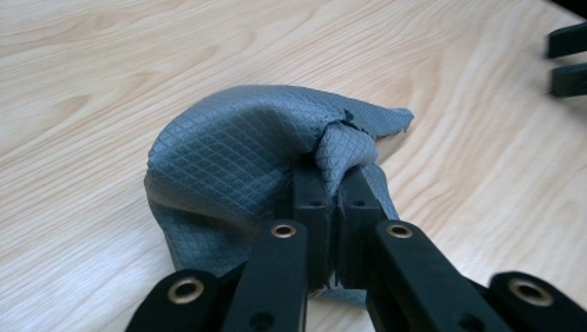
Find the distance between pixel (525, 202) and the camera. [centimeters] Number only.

17.6

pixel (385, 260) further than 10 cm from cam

No.

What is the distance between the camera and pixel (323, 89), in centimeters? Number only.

19.9

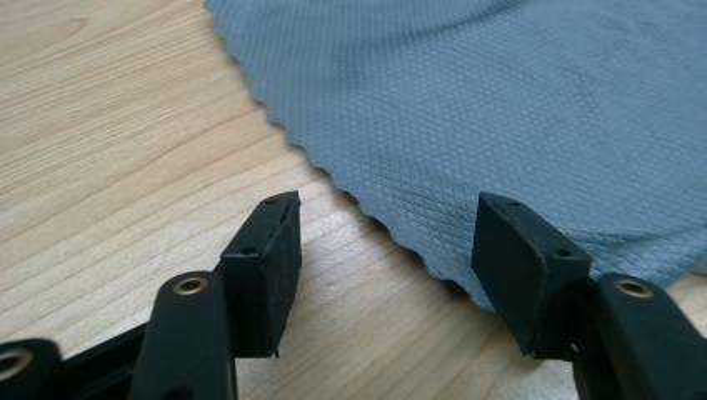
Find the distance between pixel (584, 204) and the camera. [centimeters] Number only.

10.4

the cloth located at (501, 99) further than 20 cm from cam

No.

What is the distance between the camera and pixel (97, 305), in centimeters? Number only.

10.1

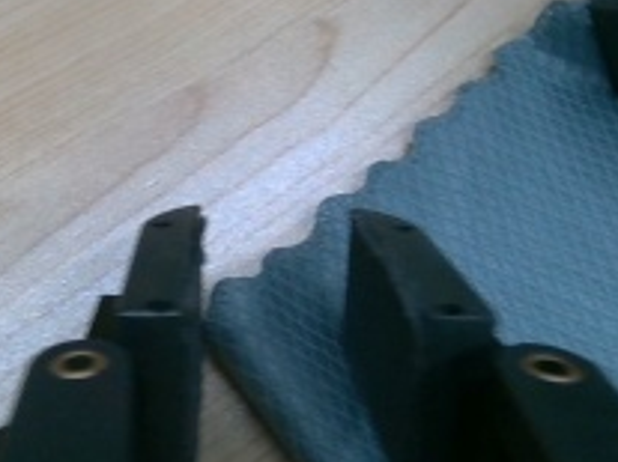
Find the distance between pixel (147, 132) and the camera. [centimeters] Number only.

12.4

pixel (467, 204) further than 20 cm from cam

No.

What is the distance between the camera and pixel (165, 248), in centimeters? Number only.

8.4

